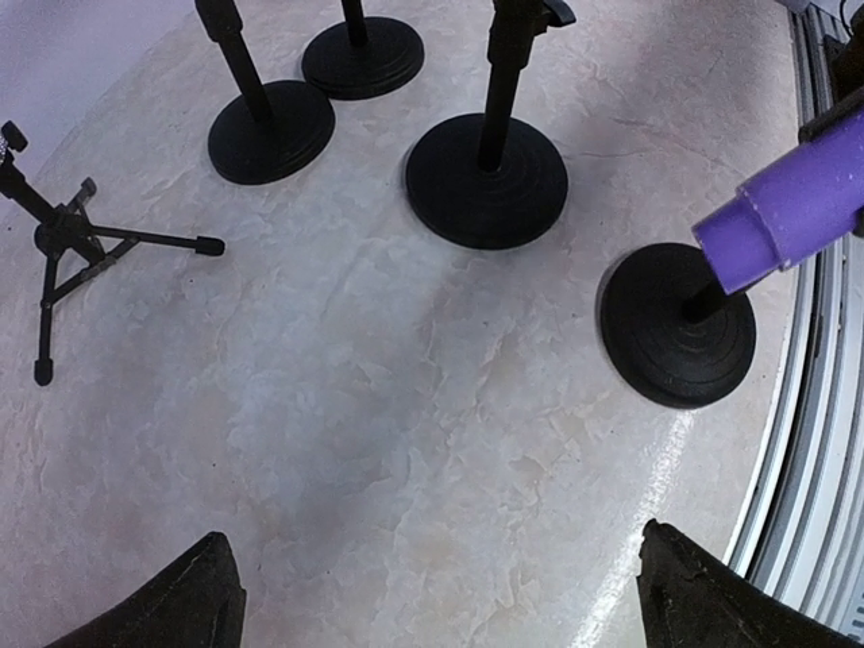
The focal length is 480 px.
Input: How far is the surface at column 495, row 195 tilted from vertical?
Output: 82°
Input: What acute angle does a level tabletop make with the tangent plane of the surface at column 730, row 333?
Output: 8°
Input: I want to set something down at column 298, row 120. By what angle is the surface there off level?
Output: 9°
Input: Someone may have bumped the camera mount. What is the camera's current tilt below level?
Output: 69°
